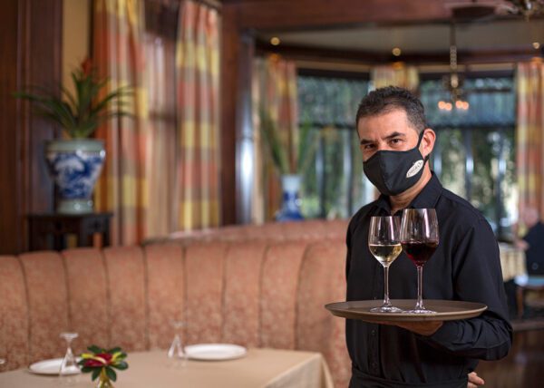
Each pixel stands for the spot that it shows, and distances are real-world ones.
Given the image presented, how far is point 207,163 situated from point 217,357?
474 cm

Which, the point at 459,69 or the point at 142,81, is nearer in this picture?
the point at 142,81

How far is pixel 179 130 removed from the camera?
7.43 metres

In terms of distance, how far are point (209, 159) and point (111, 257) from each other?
3.80 metres

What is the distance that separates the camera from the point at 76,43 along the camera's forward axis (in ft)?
18.7

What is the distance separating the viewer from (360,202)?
39.6ft

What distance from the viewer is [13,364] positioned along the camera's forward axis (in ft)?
11.5

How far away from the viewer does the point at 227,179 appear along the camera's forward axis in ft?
27.3

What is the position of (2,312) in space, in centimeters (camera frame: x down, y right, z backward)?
(51, -116, -350)

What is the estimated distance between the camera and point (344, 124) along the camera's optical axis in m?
12.1

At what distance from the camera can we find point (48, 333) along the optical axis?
12.1 ft

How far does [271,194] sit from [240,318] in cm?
646

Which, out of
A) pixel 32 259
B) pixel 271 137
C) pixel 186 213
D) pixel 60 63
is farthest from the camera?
pixel 271 137

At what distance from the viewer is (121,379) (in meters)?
2.73

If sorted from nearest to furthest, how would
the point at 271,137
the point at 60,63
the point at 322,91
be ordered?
the point at 60,63
the point at 271,137
the point at 322,91

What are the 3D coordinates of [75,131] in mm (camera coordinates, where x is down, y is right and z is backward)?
(-356, -1125, -4668)

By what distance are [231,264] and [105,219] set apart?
3.49 ft

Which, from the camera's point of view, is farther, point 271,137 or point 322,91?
point 322,91

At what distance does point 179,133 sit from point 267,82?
351 centimetres

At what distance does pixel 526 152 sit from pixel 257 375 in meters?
9.76

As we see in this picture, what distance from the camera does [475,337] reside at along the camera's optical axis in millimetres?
1786

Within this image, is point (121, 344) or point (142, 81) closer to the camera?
point (121, 344)

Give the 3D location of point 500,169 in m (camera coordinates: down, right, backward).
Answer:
(-0.38, 3.48, -12.37)
